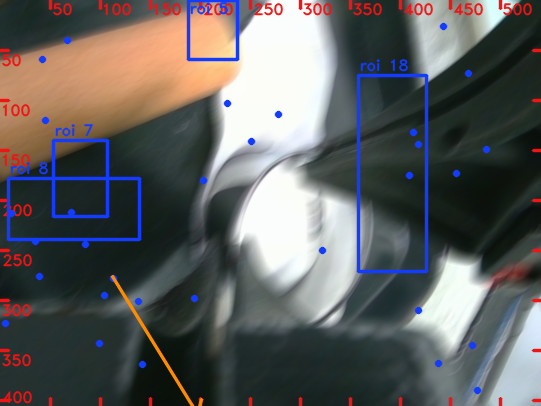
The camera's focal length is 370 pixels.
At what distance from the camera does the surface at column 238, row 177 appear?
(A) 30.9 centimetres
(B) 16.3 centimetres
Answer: (B) 16.3 centimetres
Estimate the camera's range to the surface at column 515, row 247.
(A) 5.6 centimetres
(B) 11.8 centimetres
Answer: (B) 11.8 centimetres
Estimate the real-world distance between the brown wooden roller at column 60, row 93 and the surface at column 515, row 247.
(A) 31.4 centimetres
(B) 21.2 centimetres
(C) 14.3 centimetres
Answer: (C) 14.3 centimetres
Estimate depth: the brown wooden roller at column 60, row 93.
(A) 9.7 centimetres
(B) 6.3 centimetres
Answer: (A) 9.7 centimetres
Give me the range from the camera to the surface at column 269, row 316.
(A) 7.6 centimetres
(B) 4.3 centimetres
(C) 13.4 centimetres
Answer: (A) 7.6 centimetres
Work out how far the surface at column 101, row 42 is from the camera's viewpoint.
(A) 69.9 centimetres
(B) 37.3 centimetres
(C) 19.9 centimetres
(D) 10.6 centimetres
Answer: (D) 10.6 centimetres
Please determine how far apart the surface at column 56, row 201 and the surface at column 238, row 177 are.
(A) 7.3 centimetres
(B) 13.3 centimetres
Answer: (A) 7.3 centimetres
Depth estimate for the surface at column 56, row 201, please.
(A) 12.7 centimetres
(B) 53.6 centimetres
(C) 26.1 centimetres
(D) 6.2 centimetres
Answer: (A) 12.7 centimetres
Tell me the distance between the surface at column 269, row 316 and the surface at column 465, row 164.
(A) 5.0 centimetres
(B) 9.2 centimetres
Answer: (B) 9.2 centimetres
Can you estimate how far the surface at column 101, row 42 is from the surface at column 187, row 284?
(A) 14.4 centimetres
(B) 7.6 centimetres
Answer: (B) 7.6 centimetres
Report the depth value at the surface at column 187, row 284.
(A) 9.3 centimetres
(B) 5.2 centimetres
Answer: (A) 9.3 centimetres
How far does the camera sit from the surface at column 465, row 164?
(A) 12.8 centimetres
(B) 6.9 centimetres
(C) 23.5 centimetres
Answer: (A) 12.8 centimetres
